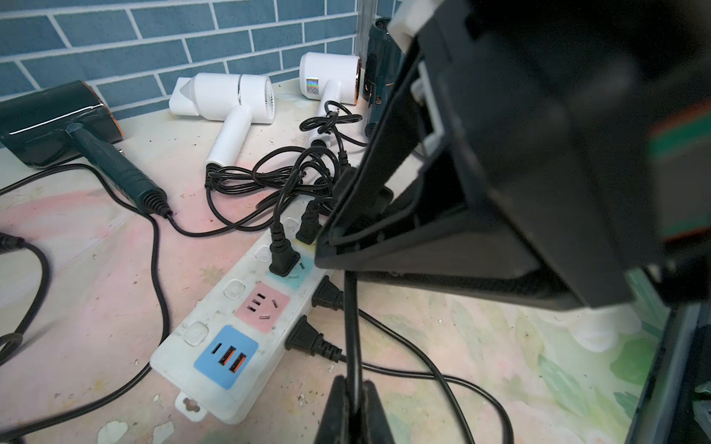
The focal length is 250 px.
Measure the sideways offset of the white power strip from the jaws. I need it in inches.

Roughly 3.7 inches left.

Are my fingertips within 2 inches of the black plug seen at 304,339?

No.

How much more forward travel do the fingers need to be level with the white power strip? I need it in inches.

Roughly 2.4 inches.

